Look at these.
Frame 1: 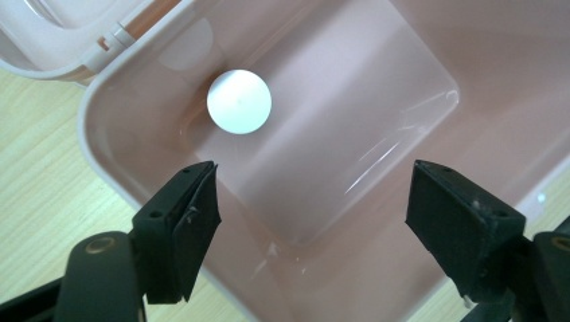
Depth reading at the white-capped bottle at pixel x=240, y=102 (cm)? 18
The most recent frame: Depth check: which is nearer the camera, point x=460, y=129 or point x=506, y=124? point x=506, y=124
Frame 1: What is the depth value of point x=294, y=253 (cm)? 25
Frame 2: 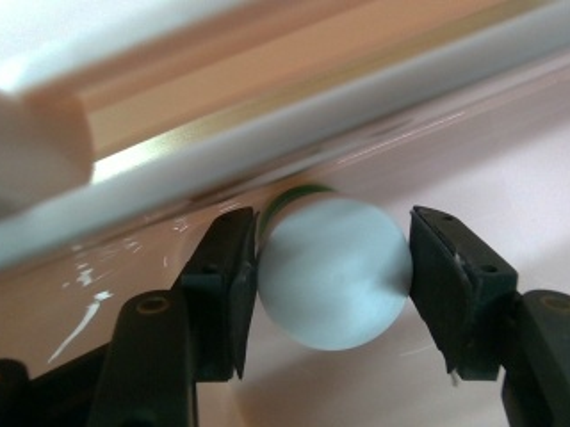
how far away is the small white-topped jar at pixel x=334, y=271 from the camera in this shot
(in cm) 9
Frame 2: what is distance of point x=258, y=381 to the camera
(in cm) 16
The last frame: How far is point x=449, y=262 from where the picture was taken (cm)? 8
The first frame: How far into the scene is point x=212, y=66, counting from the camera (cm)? 21
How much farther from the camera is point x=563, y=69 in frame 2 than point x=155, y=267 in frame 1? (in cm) 7
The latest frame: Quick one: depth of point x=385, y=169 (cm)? 15
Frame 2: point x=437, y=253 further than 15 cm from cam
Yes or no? no
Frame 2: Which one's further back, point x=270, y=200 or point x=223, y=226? point x=270, y=200
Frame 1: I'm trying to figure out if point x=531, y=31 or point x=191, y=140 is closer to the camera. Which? point x=531, y=31
